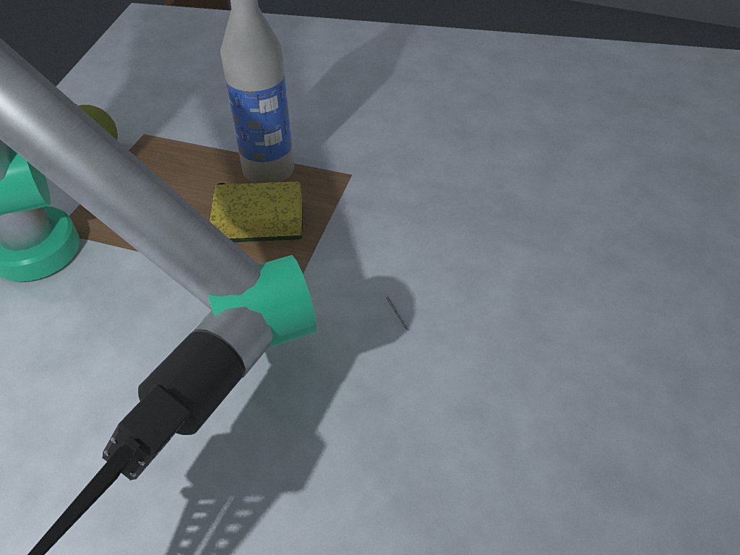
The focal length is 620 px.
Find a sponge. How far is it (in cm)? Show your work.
Position in the image: (258, 211)
Edges: (211, 214), (302, 210)
Apparent size = √((302 - 211)² + (214 - 210)²) = 91 px
Actual size ≈ 11.5 cm
Distance from the camera = focal length · actual size / apparent size = 620 · 11.5 / 91 = 78.4 cm
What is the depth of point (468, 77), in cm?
108.1
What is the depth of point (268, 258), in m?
0.789
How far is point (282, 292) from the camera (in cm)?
57.6
